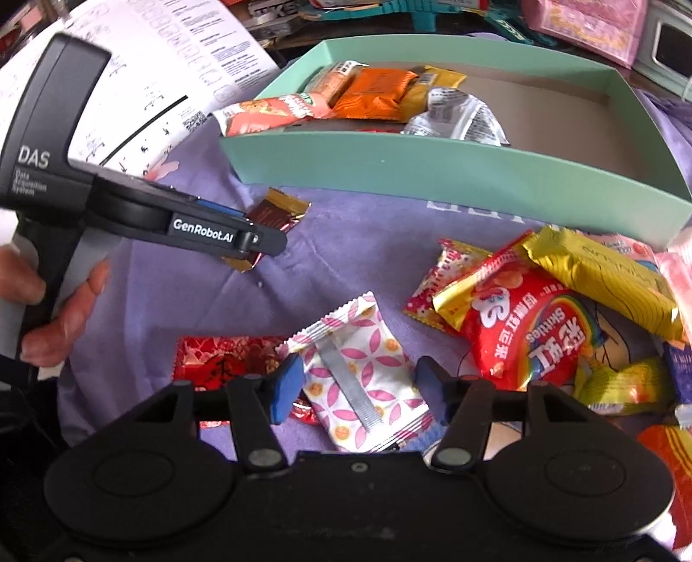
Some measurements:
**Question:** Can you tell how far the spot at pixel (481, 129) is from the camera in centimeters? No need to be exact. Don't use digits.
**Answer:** Twenty-one centimetres.

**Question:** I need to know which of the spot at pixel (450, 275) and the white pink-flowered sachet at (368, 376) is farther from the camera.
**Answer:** The spot at pixel (450, 275).

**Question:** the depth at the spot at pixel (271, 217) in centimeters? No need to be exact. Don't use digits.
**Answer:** Twenty-four centimetres.

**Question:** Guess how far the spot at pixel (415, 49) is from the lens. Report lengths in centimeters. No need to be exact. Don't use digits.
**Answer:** Thirty-two centimetres.

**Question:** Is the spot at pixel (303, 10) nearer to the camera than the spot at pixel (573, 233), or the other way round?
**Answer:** The spot at pixel (573, 233).

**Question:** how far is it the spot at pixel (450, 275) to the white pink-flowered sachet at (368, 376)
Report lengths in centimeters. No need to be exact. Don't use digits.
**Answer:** Eight centimetres.

